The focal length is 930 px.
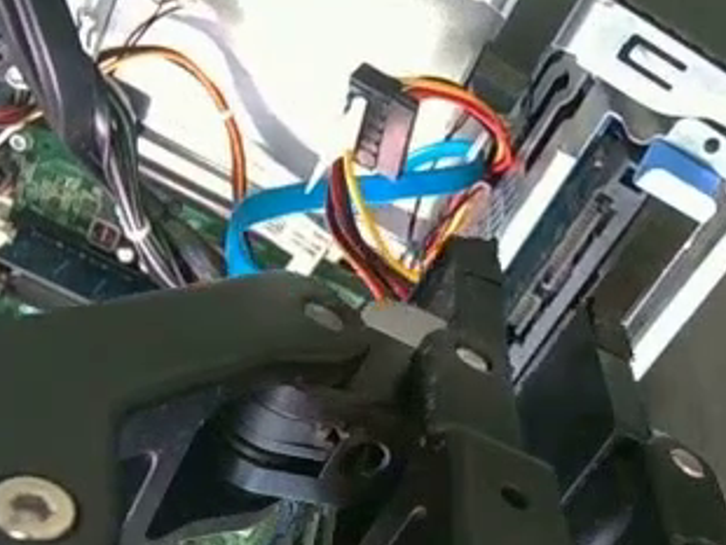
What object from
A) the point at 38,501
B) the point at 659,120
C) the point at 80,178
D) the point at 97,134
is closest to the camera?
the point at 38,501

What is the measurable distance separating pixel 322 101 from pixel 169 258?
88mm

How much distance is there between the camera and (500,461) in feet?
0.304

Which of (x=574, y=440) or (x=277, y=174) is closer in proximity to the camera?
(x=574, y=440)

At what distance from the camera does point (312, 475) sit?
0.107 m

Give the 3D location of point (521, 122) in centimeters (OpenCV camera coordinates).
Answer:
(4.3, -4.0, 25.3)

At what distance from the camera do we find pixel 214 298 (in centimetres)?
10.5

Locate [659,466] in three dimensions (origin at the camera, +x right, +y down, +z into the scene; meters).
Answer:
(0.038, 0.025, 0.114)

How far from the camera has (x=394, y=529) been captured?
0.096 meters

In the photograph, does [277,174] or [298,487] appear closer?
[298,487]

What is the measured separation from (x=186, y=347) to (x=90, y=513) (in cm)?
2.7

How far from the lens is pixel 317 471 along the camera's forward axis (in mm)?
107

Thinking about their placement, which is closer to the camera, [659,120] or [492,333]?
[492,333]

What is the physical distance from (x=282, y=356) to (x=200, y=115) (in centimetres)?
26.4

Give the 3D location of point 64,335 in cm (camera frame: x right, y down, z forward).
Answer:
(-2.7, 0.6, 8.9)

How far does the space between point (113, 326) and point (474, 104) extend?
0.496ft

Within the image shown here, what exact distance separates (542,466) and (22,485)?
5.1 cm

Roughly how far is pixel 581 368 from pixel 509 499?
0.179 ft

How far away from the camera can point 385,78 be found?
0.657ft

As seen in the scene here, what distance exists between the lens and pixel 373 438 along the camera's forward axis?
0.108m

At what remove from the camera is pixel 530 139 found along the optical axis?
0.794 feet

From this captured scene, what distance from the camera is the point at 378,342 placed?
0.115m

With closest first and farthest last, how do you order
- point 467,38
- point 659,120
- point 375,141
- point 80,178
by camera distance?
point 659,120 → point 375,141 → point 467,38 → point 80,178
